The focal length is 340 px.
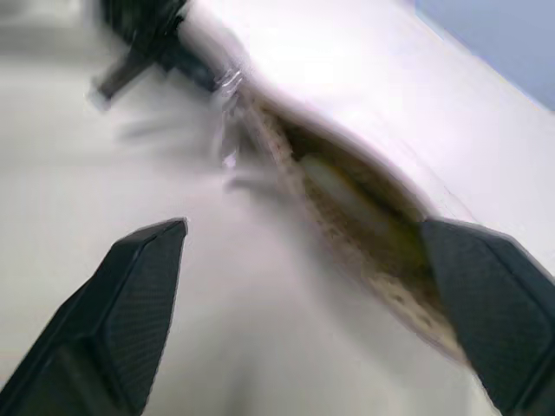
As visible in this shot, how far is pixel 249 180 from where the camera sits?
0.24 meters

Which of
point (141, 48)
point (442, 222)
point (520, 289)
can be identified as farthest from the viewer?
point (141, 48)

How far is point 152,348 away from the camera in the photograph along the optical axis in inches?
2.92

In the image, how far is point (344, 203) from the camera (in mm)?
233

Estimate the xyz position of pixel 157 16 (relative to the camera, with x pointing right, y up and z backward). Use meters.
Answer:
(-0.068, 0.112, -0.198)

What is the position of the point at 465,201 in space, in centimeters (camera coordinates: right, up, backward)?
(18.4, 0.6, -32.6)

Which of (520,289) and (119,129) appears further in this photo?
(119,129)

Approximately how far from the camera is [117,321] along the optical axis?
6.1cm

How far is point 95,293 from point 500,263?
0.08 m

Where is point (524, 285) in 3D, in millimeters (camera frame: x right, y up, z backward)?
(46, -14, -62)

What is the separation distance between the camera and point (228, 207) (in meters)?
0.22

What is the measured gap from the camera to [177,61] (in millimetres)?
215

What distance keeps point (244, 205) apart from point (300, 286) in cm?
6.6

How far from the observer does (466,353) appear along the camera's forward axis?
78 millimetres

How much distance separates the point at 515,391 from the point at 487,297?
0.057 feet

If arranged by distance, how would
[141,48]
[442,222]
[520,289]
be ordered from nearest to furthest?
1. [520,289]
2. [442,222]
3. [141,48]

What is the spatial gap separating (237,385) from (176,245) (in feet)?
0.26

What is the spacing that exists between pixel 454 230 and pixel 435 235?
10mm

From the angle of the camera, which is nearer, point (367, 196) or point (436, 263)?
point (436, 263)

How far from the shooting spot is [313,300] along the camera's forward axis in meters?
0.19

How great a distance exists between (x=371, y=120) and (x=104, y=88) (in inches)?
10.58

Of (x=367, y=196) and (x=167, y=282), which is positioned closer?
(x=167, y=282)

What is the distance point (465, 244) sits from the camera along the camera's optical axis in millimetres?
80
